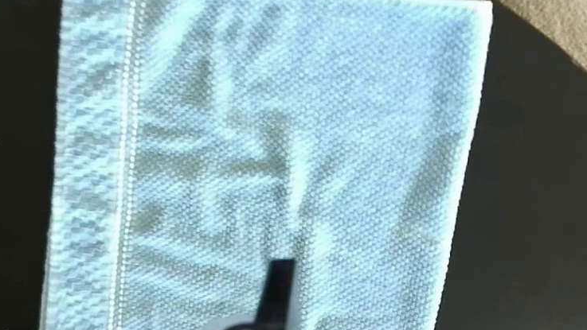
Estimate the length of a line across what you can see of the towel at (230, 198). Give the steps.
True size ≈ 33.5 cm
Edges: (53, 184), (454, 216)
Size in pixels = √((454 − 53)² + (216 − 184)²) = 402 px
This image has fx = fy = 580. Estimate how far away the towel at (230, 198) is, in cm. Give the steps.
Depth = focal length × true size ÷ size in pixels = 580 × 33.5 ÷ 402 = 48.3 cm
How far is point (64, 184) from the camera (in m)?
0.49
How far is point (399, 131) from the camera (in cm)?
46.7
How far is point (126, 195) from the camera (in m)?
0.49
